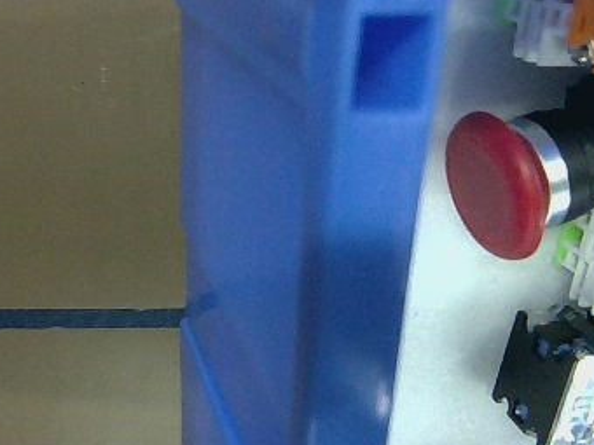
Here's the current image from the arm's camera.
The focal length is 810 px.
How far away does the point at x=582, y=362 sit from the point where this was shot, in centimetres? 24.2 centimetres
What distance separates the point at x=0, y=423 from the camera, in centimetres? 37.4 centimetres
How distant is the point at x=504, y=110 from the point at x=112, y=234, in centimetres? 17.5 centimetres
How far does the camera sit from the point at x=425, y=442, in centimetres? 28.4 centimetres
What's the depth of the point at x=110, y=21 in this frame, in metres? 0.302 metres
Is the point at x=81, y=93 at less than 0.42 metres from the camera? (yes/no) yes
